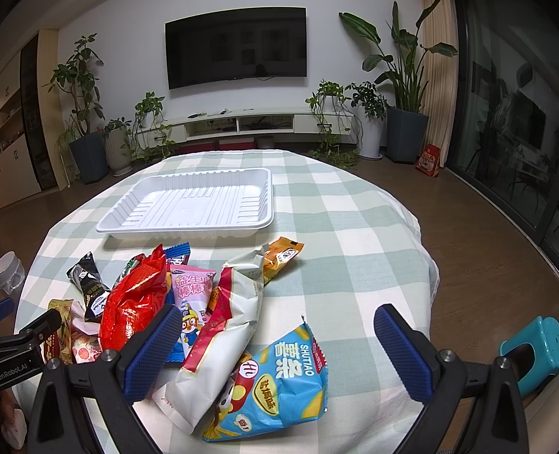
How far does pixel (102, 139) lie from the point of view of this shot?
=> It's about 1839 millimetres away.
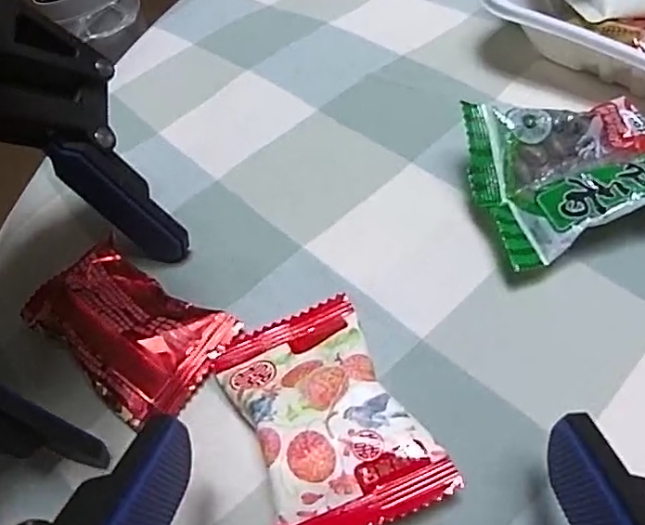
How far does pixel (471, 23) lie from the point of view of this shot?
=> It's about 265 millimetres away.
